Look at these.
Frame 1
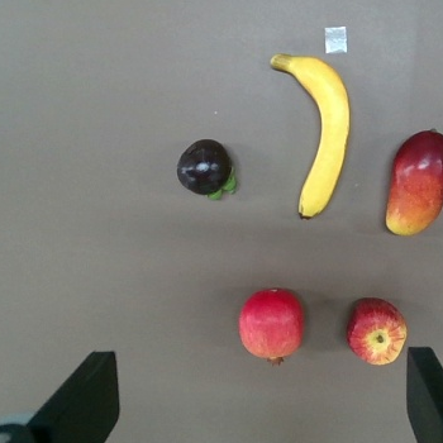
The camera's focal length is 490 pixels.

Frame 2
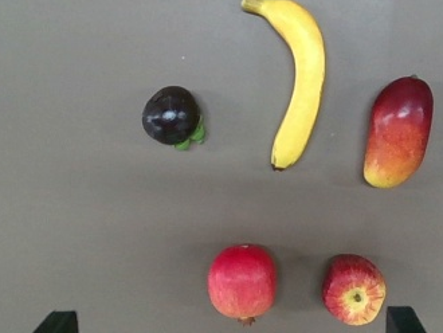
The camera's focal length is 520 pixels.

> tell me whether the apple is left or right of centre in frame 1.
right
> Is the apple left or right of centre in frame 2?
right
